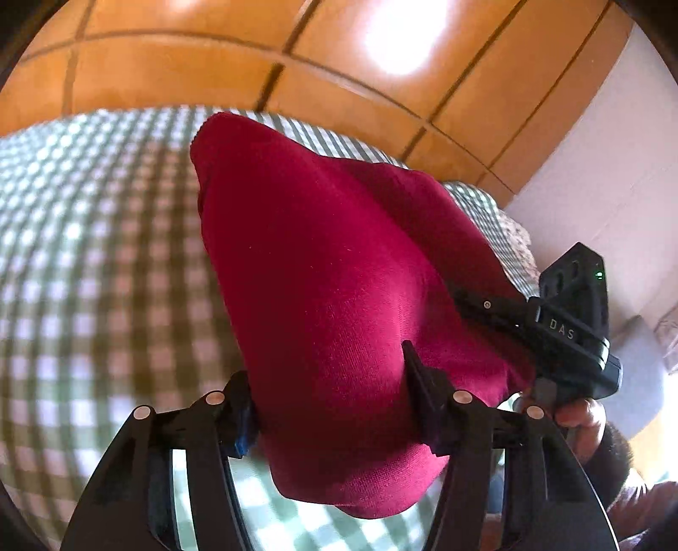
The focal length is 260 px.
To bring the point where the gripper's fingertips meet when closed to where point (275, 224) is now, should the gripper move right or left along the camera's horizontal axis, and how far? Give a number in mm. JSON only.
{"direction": "left", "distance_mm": 26}

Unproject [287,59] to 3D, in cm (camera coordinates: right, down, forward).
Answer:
(-8.1, -35.0, 29.4)

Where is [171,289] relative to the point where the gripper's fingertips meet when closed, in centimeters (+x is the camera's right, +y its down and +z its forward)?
(-13.5, -2.9, 5.0)

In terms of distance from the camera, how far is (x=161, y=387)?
0.456 feet

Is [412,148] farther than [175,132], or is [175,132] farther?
[412,148]

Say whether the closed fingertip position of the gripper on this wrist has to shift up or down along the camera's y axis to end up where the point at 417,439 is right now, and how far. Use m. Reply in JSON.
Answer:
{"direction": "down", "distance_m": 0.025}

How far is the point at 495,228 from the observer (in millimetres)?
680

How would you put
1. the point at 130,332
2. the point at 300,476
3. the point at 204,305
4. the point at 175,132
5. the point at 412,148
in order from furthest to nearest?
the point at 412,148 → the point at 175,132 → the point at 204,305 → the point at 130,332 → the point at 300,476

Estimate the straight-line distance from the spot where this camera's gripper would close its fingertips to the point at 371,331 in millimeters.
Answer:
43

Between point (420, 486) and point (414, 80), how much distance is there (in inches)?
22.88

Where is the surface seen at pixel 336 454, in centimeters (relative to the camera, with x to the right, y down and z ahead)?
(-0.1, 6.2, 8.0)

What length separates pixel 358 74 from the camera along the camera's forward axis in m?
0.352

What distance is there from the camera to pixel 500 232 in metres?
0.687

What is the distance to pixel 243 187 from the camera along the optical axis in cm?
10.9

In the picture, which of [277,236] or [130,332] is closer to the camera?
[277,236]

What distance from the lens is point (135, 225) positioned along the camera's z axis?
0.605 feet

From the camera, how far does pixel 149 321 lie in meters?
0.158

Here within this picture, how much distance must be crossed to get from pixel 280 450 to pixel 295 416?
18mm

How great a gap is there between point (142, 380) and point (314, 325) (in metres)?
0.145

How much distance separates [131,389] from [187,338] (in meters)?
0.061

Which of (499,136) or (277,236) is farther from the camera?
(499,136)

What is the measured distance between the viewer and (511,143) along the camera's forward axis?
61.0 cm

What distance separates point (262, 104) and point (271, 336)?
41.8cm

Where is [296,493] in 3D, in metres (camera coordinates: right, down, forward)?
(-0.017, 0.084, 0.078)

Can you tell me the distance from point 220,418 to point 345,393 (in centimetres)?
4.3

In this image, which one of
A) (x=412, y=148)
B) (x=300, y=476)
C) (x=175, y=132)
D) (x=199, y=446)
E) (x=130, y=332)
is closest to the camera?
(x=199, y=446)

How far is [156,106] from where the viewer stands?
26.3 cm
